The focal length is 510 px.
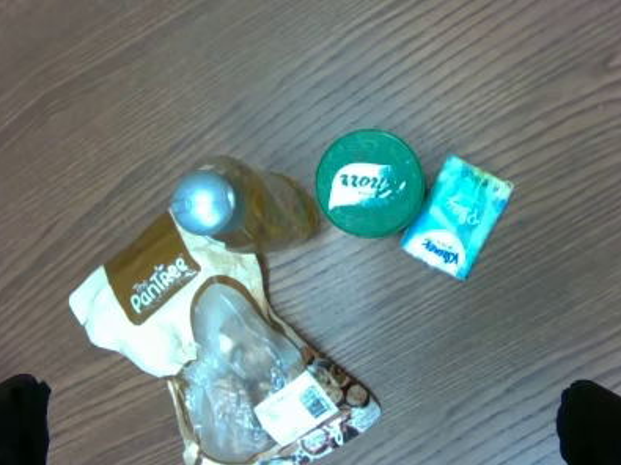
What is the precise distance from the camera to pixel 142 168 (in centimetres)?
42.3

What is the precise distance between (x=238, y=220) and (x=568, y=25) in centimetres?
28.4

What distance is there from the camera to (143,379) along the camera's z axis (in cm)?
42.5

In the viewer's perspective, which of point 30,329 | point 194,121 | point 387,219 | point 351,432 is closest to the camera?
point 387,219

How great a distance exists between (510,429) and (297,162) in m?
0.252

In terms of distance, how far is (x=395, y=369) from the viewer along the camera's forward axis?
1.265 ft

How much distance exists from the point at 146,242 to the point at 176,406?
5.09 inches

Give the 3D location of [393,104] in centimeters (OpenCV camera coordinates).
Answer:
(6.3, -9.7, 38.2)

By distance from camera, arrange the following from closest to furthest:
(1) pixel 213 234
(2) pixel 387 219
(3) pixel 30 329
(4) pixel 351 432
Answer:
(1) pixel 213 234
(2) pixel 387 219
(4) pixel 351 432
(3) pixel 30 329

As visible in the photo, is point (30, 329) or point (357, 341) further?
point (30, 329)

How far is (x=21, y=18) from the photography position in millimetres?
443

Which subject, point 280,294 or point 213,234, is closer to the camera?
point 213,234

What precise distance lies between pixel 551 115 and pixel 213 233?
26.2cm

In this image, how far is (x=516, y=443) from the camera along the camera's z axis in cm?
37.0

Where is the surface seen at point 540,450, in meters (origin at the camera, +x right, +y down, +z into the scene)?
(0.165, 0.156, 0.367)

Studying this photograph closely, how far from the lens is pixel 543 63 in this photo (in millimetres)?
361

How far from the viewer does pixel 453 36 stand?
37.3 centimetres

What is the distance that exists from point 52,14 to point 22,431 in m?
0.449

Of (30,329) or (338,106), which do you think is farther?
(30,329)

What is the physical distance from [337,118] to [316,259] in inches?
4.34

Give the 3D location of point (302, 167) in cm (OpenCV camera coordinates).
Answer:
(-0.6, -5.1, 39.7)

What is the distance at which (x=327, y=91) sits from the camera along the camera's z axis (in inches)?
15.42

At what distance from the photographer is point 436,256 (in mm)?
354
